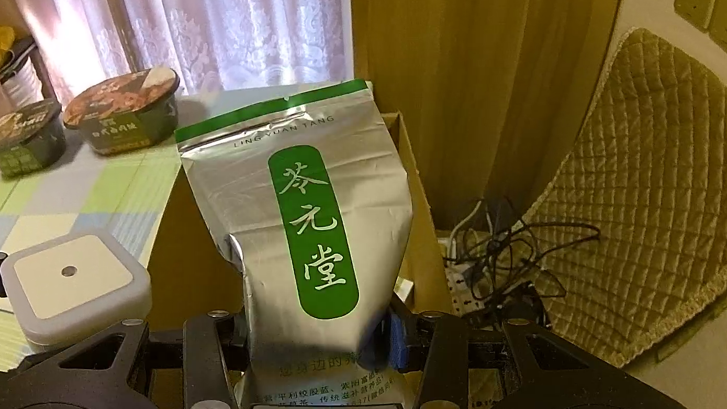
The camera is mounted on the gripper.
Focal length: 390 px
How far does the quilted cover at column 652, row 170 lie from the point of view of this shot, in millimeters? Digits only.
424
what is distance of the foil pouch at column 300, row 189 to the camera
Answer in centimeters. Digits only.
11.7
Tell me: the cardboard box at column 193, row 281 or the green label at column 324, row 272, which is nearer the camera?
green label
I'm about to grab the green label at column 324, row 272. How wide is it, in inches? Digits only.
0.7
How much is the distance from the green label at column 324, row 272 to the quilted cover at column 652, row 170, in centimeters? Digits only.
58.1
